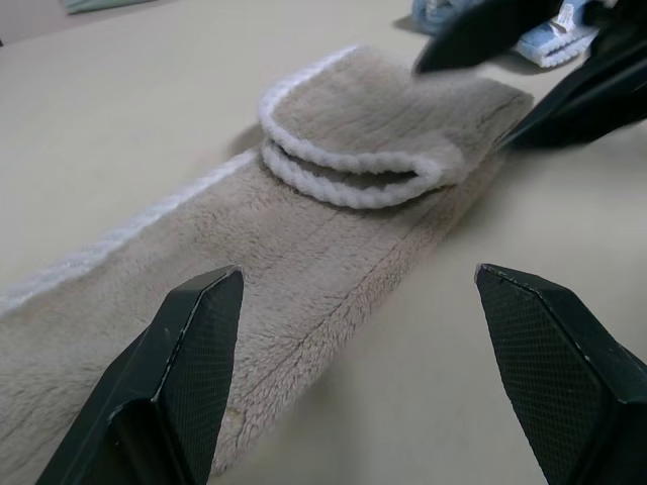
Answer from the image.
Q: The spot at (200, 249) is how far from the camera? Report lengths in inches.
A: 6.6 inches.
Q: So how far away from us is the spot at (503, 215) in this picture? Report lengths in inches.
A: 7.1 inches.
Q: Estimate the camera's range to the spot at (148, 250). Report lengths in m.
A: 0.168 meters.
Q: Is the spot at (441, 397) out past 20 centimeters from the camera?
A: No.
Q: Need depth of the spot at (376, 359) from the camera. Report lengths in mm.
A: 135 millimeters.
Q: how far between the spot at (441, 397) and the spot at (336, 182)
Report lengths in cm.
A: 10.5 centimeters.
